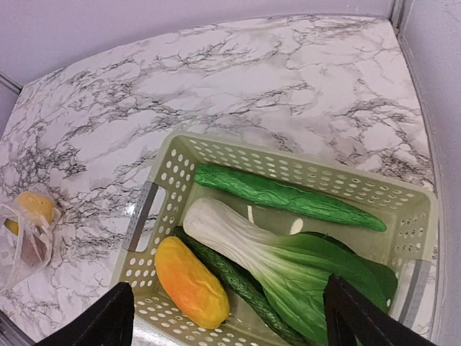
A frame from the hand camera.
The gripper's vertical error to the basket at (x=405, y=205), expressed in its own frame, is 1.6 inches down.
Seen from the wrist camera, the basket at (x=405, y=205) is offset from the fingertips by 7.6 inches to the right.
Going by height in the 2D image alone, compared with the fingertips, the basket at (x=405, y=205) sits higher.
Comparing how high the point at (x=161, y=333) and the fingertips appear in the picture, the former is lower.
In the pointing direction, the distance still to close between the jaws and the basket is 4.5 inches.
